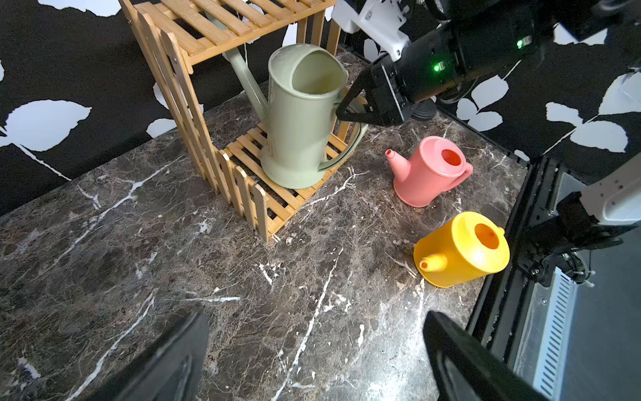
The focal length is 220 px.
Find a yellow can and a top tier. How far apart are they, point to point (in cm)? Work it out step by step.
Yellow can: pixel (464, 252), depth ~ 34.0 cm
Top tier: pixel (219, 40), depth ~ 24.0 cm
Gap across the image ~ 40.5 cm
Depth gap = 34.0 - 24.0 = 10.0 cm
Distance = sqrt(gap across the image**2 + depth gap**2) = sqrt(40.5**2 + 10.0**2) = 41.7 cm
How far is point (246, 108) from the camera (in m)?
0.588
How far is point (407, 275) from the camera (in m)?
0.434
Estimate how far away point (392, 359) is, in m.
0.363
